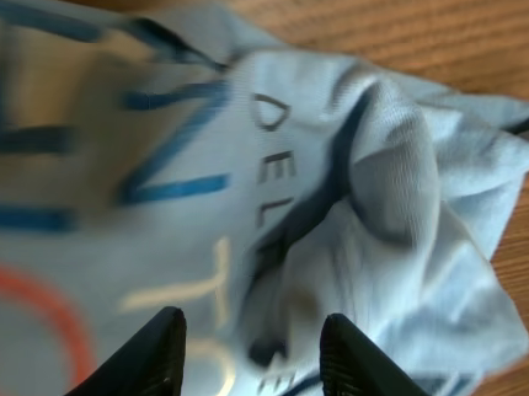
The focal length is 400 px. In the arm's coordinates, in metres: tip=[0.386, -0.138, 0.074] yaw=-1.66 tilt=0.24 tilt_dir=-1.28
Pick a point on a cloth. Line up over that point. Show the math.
Cloth: pixel (258, 221)
Where the gripper would land: (226, 248)
Gap right in the picture ~ 0.012 m
Gap up in the picture ~ 0.005 m
Picture right, in the arm's axes = (cos(yaw), sin(yaw)) = (cos(-1.66), sin(-1.66)) = (-0.089, -0.996)
Picture up, in the arm's axes = (-sin(yaw), cos(yaw)) = (0.996, -0.089)
Move = gap right * picture right + gap up * picture up = 0.012 * (-0.089, -0.996) + 0.005 * (0.996, -0.089) = (0.004, -0.012) m
New position = tip + move = (0.386, -0.138) + (0.004, -0.012) = (0.390, -0.150) m
Length of the move = sqrt(0.004**2 + (-0.012)**2) = 0.013 m
Lined up before moving (within 0.02 m)? 0.013 < 0.02, so yes
